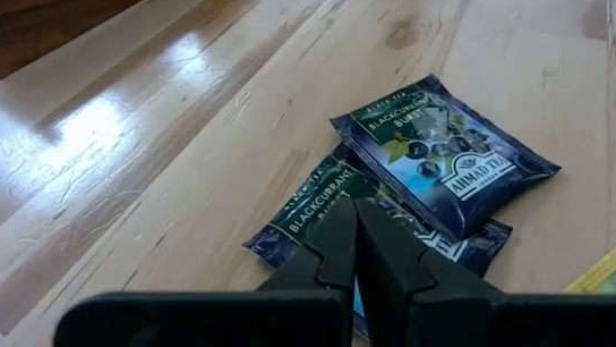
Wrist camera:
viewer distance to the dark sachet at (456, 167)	15 centimeters.
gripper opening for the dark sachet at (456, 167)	8 centimeters.
